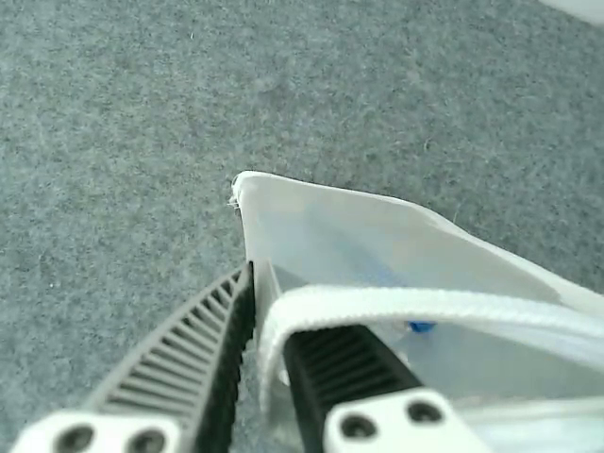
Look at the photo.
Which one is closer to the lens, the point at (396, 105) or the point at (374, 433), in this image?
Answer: the point at (374, 433)
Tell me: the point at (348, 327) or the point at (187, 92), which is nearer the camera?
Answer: the point at (348, 327)
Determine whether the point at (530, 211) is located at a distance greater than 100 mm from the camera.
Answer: yes
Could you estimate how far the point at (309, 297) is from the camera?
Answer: roughly 106 mm
